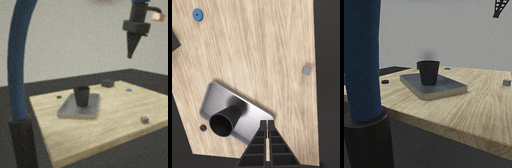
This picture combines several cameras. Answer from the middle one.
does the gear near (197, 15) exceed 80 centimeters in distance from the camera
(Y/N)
N.
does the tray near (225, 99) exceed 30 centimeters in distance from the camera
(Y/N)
Y.
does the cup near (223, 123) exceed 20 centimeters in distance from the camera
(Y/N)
Y.
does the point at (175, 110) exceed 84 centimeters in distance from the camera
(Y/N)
Y.
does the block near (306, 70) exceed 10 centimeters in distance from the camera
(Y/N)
Y.
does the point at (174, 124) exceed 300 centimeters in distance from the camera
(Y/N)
N.
